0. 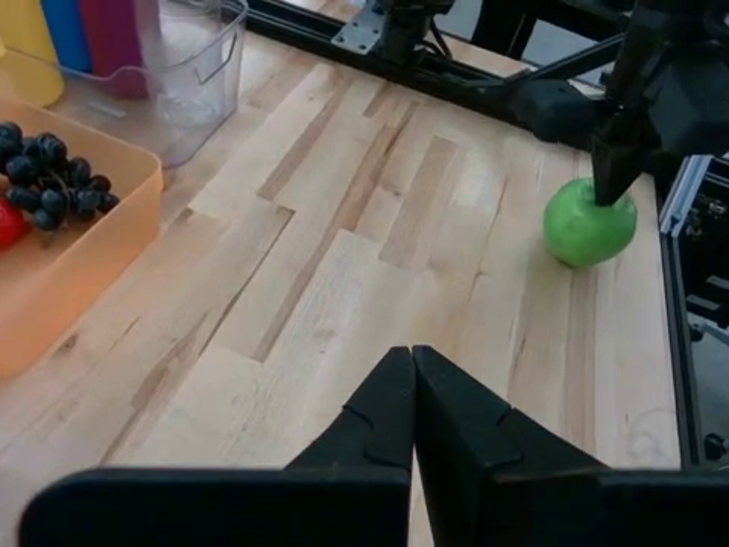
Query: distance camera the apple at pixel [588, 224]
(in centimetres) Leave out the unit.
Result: 42.9
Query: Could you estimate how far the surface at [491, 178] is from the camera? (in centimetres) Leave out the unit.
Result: 55.0
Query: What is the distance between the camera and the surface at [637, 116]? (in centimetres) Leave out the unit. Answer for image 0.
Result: 36.0
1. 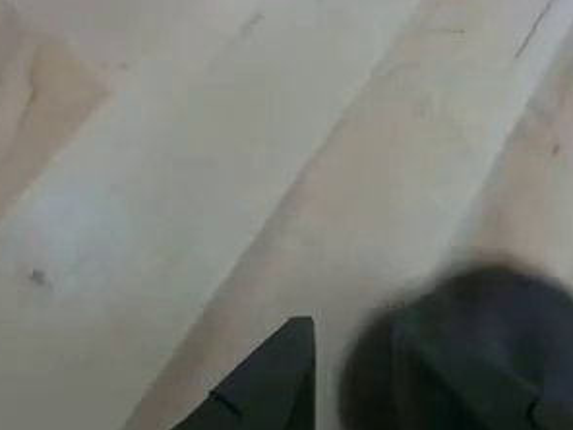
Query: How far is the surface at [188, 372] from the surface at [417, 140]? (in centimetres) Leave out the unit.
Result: 8.2
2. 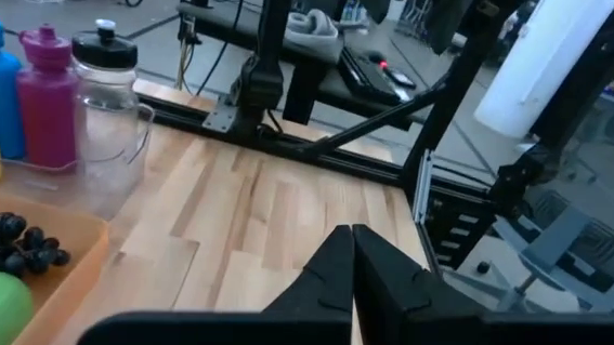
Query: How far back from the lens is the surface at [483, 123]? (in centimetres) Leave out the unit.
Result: 451.2
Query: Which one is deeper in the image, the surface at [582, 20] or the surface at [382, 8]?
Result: surface at [582, 20]
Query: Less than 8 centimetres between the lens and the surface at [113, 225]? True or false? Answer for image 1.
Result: false
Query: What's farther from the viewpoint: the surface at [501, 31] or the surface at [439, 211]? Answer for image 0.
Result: surface at [501, 31]
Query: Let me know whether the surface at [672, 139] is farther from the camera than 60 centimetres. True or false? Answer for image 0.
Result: false
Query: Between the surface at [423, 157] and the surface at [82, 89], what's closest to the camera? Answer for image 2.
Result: surface at [82, 89]
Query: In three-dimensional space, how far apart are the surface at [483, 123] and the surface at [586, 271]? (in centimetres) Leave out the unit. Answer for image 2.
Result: 369.3
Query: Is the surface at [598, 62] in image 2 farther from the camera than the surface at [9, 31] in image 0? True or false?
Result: true
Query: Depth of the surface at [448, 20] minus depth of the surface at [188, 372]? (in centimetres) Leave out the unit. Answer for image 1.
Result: 4.1
